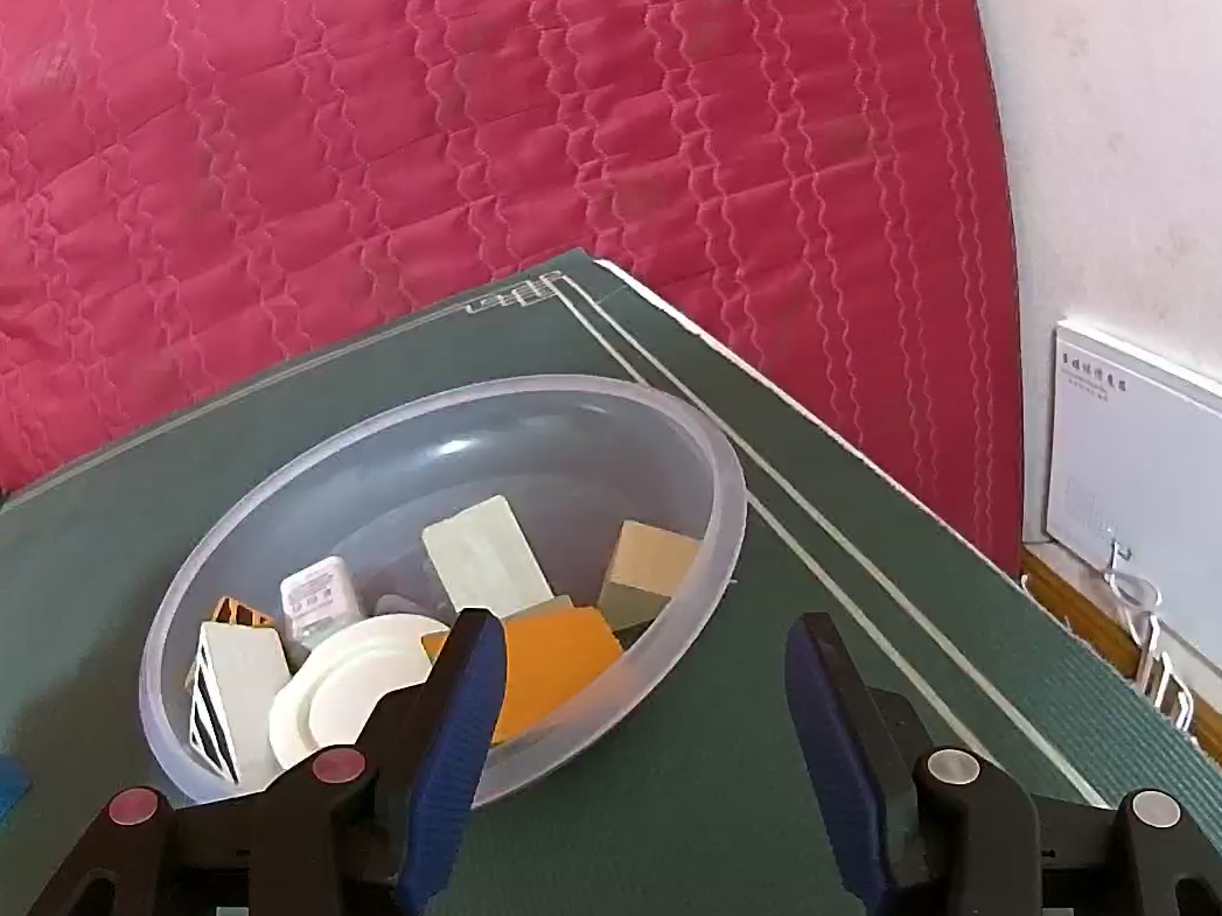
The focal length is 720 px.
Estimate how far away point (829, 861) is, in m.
0.143
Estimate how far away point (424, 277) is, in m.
0.596
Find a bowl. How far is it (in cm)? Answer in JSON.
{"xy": [582, 456], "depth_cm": 30.6}
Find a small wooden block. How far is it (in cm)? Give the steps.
Pixel: (648, 567)
Edges: (629, 628), (663, 529)
Size in pixels = sqrt((663 - 629)**2 + (628 - 529)**2) = 105 px
True size ~ 3.3 cm
Depth = focal length * true size / size in pixels = 720 * 3.3 / 105 = 22.6 cm
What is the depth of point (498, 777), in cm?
14.5
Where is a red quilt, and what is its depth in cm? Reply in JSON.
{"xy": [161, 20], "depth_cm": 43.2}
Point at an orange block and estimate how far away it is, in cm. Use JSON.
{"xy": [557, 651], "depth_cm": 18.5}
